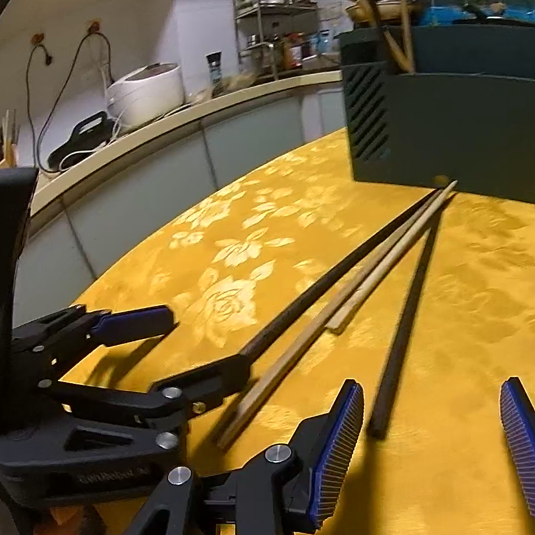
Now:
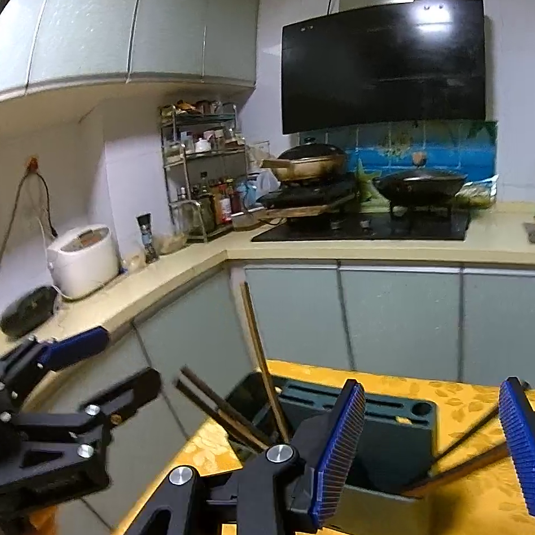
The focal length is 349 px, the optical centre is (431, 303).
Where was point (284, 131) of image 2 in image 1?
out of view
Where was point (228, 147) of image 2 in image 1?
[300, 4]
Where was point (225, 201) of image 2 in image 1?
[296, 49]
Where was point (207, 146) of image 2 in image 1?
[280, 0]
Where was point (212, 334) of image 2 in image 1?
[277, 154]
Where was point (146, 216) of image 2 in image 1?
[216, 55]
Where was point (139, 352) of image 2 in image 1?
[202, 152]
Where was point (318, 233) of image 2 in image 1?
hidden
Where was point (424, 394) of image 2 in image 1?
hidden
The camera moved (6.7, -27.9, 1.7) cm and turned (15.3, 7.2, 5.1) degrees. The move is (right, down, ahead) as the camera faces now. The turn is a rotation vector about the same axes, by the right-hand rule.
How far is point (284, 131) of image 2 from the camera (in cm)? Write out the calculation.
Match in image 1: out of view, so can't triangulate
Depth ≈ 124.7 cm
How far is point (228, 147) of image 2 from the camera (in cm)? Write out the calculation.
Match in image 1: (300, 4)
Lens distortion: too large to triangulate
Depth ≈ 125.0 cm
